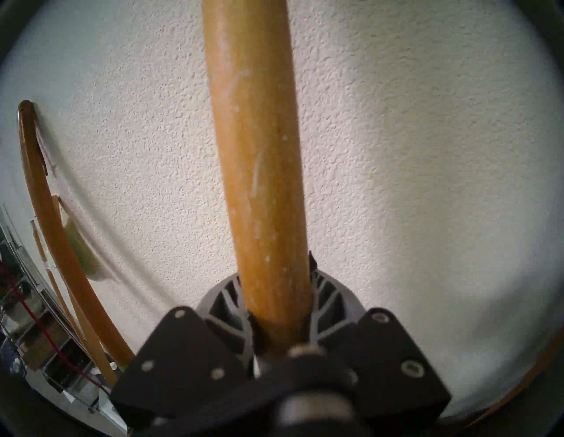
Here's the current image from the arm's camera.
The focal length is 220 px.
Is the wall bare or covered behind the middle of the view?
The wall there is bare.
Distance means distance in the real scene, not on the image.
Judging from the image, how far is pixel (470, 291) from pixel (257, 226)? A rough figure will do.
About 24 centimeters, straight-line.
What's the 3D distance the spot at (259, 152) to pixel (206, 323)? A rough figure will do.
7 centimeters
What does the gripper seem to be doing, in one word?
Grasping
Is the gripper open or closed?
Closed around something
